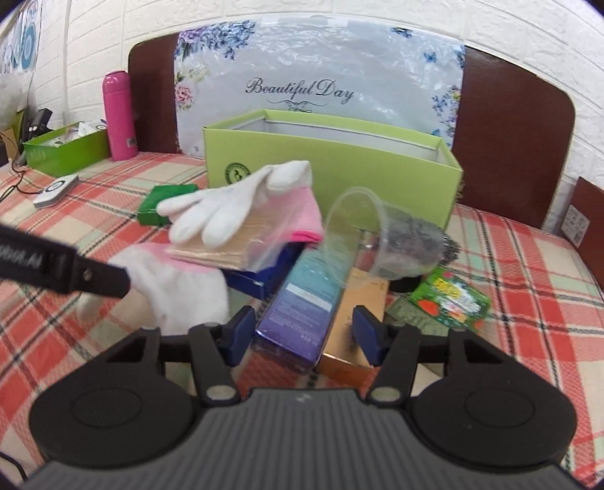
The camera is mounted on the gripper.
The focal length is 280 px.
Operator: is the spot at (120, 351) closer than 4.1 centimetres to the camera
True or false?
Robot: False
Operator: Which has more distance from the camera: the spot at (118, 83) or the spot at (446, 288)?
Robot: spot at (118, 83)
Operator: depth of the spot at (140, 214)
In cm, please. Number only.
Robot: 27.2
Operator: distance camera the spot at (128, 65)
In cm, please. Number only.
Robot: 44.5
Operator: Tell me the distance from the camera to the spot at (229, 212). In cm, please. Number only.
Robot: 20.4
